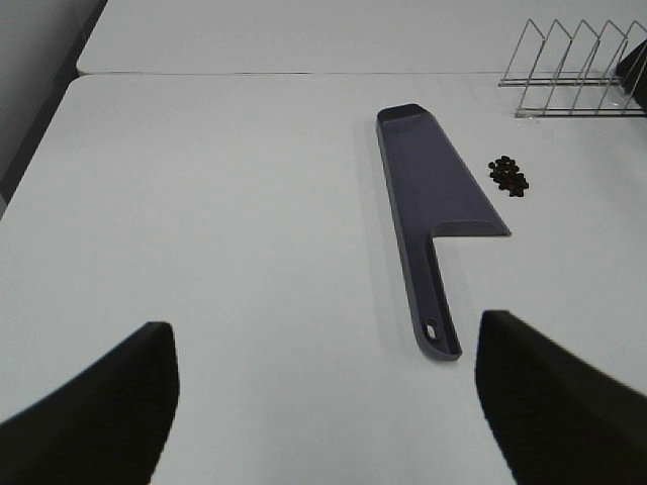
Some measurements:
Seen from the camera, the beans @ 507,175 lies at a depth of 50 centimeters.
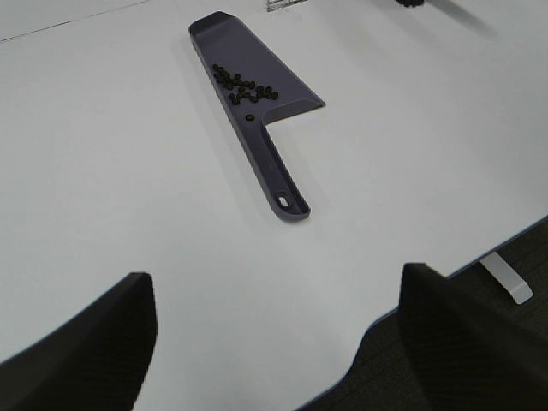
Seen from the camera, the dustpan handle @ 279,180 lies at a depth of 41 centimeters.
